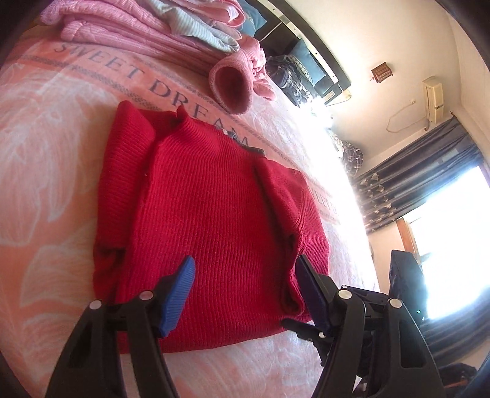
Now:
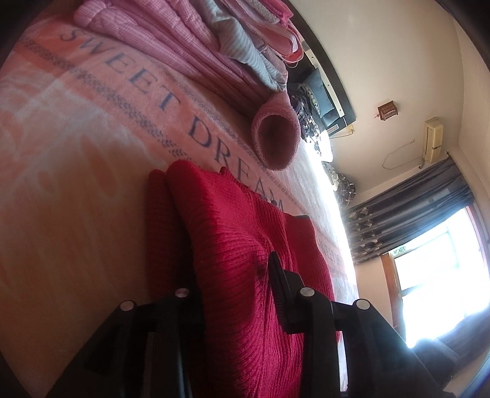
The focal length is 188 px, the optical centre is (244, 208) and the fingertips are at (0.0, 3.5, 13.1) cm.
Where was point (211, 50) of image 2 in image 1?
[165, 33]
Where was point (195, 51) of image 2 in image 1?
[154, 37]
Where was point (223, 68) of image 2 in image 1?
[179, 44]
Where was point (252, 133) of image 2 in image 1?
[210, 86]
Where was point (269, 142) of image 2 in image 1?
[231, 93]
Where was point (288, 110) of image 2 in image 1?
[235, 61]
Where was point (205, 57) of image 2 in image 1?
[163, 40]
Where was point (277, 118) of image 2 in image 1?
[227, 69]
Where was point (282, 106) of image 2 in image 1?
[230, 60]
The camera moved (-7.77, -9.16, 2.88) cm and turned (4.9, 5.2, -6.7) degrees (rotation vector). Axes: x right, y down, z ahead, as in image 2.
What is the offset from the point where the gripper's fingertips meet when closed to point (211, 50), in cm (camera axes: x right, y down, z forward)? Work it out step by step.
In image 1: (165, 33)
Lens distortion: too large to triangulate
Depth by eye ≈ 18.5 cm
Right of the camera ≈ -4.5 cm
Down from the camera ≈ -21.4 cm
Offset = (right, down, depth) - fingertips = (-4.5, -21.4, 18.5) - (0.0, 3.5, 13.1) = (-4.5, -24.9, 5.4) cm
Would the fingertips close on that exact spot? no
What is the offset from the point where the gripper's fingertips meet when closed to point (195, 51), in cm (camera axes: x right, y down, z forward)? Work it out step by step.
In image 1: (154, 37)
Lens distortion: too large to triangulate
Depth by eye ≈ 17.9 cm
Right of the camera ≈ -6.5 cm
Down from the camera ≈ -21.0 cm
Offset = (right, down, depth) - fingertips = (-6.5, -21.0, 17.9) - (0.0, 3.5, 13.1) = (-6.5, -24.5, 4.8) cm
Would the fingertips close on that exact spot? no
